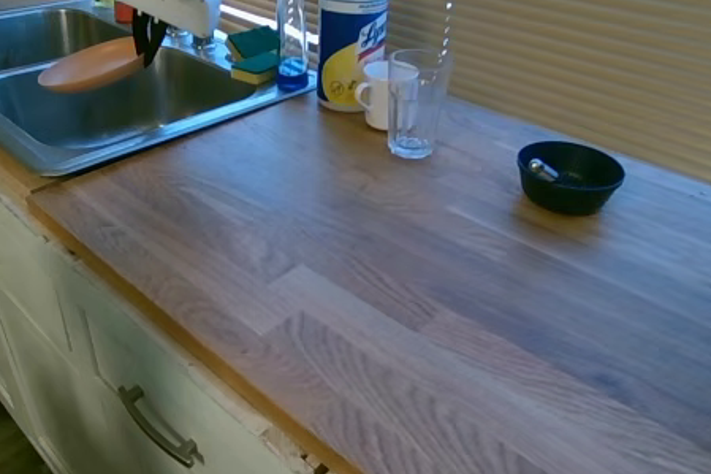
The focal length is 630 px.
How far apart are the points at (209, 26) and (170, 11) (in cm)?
6.3
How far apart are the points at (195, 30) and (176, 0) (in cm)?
4.8
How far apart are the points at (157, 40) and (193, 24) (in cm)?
8.3
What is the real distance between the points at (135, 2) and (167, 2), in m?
0.05
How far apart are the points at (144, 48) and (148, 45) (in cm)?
1.1
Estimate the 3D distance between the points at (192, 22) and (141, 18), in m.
0.09
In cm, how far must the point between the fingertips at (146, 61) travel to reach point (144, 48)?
2.9
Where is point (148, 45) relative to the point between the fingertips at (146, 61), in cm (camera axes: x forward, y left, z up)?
-3.4, -1.1, 1.7
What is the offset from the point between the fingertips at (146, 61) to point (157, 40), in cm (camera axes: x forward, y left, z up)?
-4.1, -2.7, 2.2
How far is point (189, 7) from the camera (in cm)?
88.1
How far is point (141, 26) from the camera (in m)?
0.94
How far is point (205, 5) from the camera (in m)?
0.86
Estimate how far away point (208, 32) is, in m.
0.90
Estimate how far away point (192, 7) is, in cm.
88.0
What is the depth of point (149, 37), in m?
0.94
